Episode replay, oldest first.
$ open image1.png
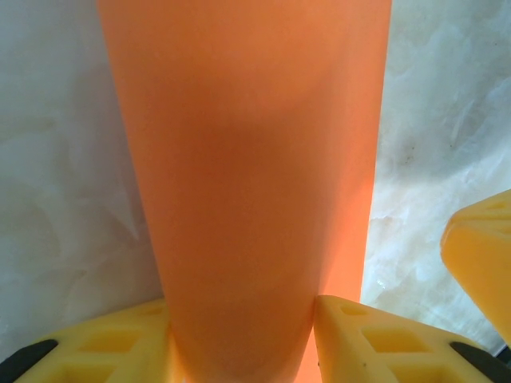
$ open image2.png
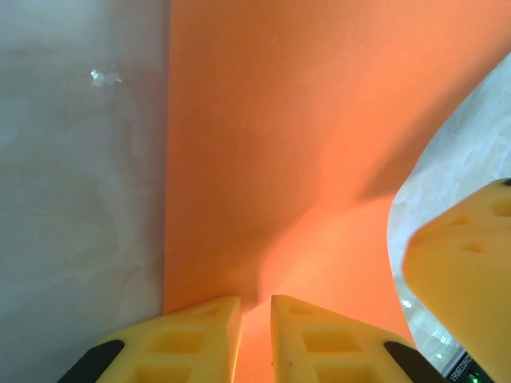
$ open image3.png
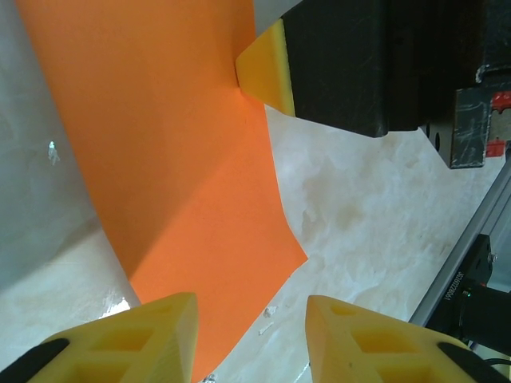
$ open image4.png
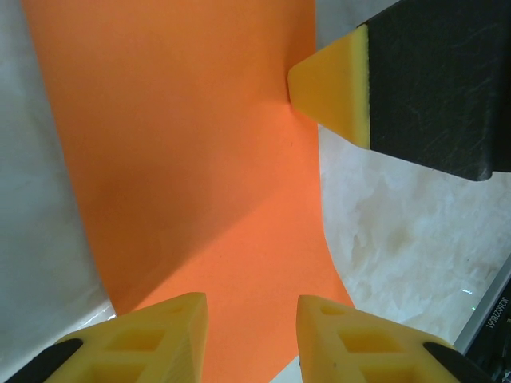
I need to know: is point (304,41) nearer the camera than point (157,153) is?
no
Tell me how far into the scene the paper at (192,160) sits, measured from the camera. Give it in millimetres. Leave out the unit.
110
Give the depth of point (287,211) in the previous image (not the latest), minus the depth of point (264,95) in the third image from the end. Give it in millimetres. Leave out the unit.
106
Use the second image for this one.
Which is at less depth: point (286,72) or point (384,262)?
point (286,72)
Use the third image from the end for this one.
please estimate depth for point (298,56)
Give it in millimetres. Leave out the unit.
76
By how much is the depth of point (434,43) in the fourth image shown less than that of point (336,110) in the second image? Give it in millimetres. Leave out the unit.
25
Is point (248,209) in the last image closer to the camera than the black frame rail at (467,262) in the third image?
yes
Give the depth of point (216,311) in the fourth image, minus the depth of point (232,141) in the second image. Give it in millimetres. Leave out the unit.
53
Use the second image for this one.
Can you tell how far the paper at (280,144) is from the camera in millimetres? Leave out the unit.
82
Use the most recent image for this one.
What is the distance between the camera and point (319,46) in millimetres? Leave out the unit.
137
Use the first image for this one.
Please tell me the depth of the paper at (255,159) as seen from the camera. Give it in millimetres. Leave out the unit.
62
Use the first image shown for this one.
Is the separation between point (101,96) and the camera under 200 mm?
yes
